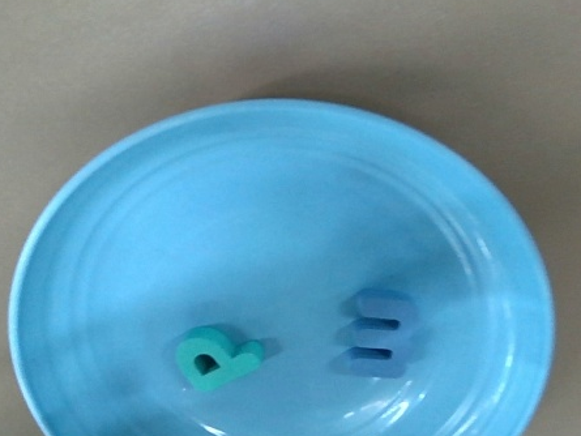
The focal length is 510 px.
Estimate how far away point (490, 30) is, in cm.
16.1
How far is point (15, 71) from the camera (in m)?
0.17
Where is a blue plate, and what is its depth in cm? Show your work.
Pixel: (242, 218)
Opposite edges: (39, 422), (520, 221)
Size in pixels = sqrt((520 - 39)**2 + (422 - 221)**2) = 521 px
Actual size ~ 18.8 cm
Distance = focal length * actual size / size in pixels = 510 * 18.8 / 521 = 18.4 cm
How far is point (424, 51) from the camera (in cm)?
16.3
